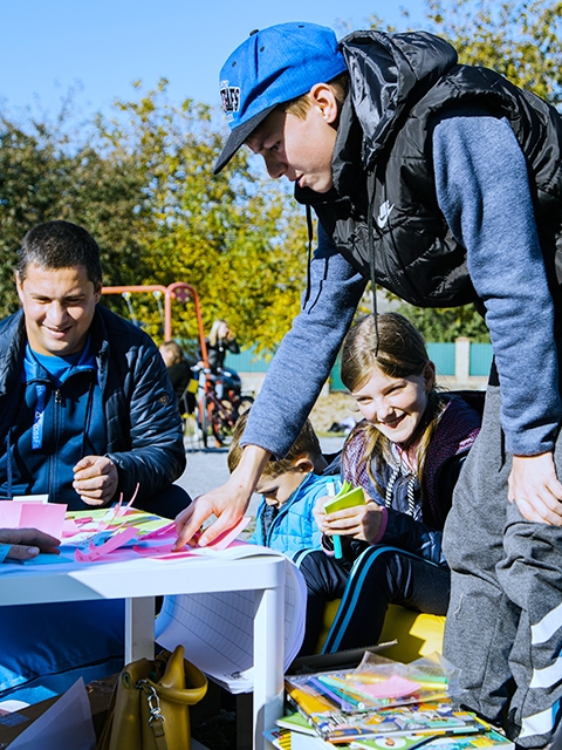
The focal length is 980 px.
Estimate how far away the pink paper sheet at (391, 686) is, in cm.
217.8
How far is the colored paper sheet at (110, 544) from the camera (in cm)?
191.4
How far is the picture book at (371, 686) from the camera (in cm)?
216.4
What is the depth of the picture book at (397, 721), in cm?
202.0
